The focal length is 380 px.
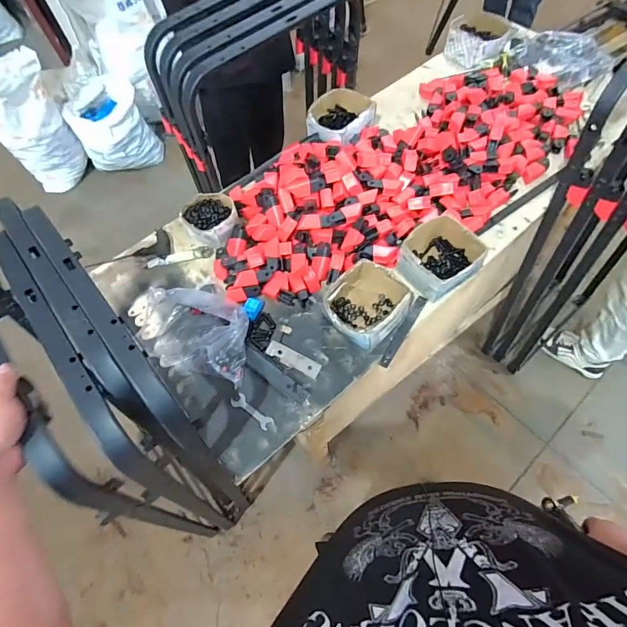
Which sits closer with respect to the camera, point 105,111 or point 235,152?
point 235,152

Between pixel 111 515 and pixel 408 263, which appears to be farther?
pixel 408 263

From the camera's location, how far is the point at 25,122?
1.868 m

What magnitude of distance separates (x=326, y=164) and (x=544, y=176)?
0.580m

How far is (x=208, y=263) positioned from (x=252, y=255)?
0.421ft

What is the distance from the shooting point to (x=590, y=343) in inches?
56.30

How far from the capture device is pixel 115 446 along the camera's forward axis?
1.562 ft

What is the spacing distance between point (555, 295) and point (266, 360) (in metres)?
0.943

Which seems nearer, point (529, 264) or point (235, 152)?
point (529, 264)

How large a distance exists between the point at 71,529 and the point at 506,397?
161.7 cm

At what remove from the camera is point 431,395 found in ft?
4.955

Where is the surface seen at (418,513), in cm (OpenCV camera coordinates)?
(10.4, 19.7, 37.9)

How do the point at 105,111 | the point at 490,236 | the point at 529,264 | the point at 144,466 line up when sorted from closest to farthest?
the point at 144,466, the point at 490,236, the point at 529,264, the point at 105,111

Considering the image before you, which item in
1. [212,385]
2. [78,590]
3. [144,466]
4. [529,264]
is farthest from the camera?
[78,590]

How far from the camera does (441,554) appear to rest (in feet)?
1.026

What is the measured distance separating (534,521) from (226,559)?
1.263 m

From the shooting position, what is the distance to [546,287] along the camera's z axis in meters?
1.179

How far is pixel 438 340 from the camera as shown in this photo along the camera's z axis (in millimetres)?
1466

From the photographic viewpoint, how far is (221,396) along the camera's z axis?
0.773 m

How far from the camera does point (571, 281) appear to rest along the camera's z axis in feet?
3.689

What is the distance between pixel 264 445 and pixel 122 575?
1032 millimetres

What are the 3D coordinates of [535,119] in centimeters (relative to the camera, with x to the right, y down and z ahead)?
(63.8, -55.7, 110.4)

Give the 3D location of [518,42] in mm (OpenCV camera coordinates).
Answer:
(715, -943, 1336)
